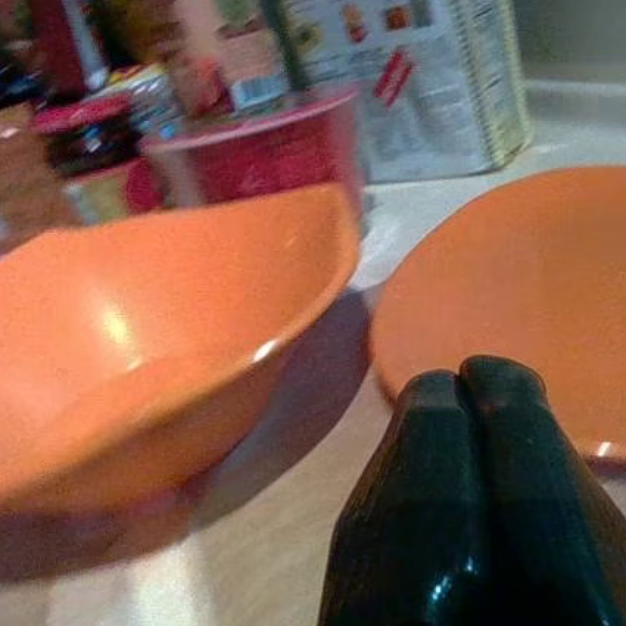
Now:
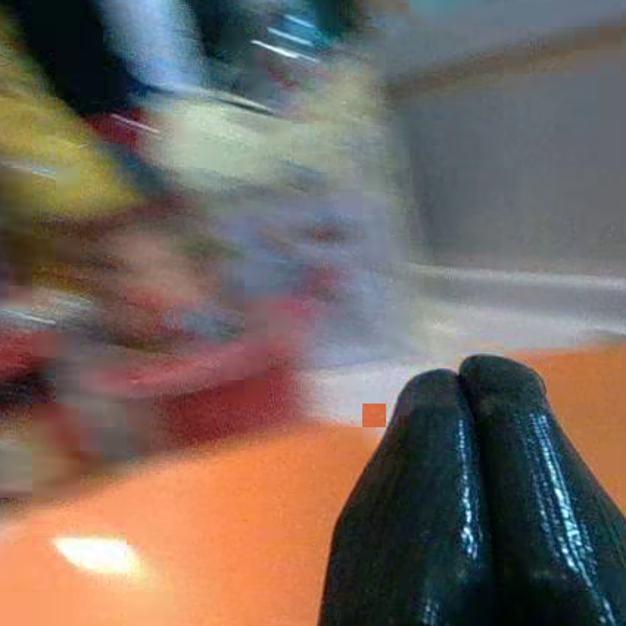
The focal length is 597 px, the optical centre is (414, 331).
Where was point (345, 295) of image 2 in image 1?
[420, 91]
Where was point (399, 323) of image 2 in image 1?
[477, 129]
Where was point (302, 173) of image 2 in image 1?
out of view
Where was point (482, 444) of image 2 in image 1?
on the gripper
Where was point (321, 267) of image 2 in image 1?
[397, 56]
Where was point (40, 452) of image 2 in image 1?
[115, 203]
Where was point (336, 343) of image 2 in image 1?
[411, 147]
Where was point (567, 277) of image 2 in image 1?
out of view
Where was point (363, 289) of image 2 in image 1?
[438, 85]
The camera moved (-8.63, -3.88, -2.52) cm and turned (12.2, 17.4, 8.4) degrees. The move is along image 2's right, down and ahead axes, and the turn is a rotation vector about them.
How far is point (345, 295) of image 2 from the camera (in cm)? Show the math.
In image 1: (420, 91)
Lens distortion: small
With the camera's turn undone = (420, 91) rotated by (-12.2, -17.4, -8.4) degrees = (212, 236)
Shift in x = 212 − 345 = -133 px
Pixels from centre = 212 − 414 = -202 px
Depth = (focal length × move right − pixels from centre × move ahead) ÷ shift = (597 × (-8.63) − (-202) × (-2.52)) ÷ (-133) = (-5152.11 − 509.04) ÷ (-133) = -5661.15 ÷ (-133) = 42.6 cm
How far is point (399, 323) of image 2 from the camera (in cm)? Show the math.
In image 1: (477, 129)
Lens distortion: small
With the camera's turn undone = (477, 129) rotated by (-12.2, -17.4, -8.4) degrees = (275, 267)
Shift in x = 275 − 399 = -124 px
Pixels from centre = 275 − 414 = -139 px
Depth = (focal length × move right − pixels from centre × move ahead) ÷ shift = (597 × (-8.63) − (-139) × (-2.52)) ÷ (-124) = (-5152.11 − 350.28) ÷ (-124) = -5502.39 ÷ (-124) = 44.4 cm
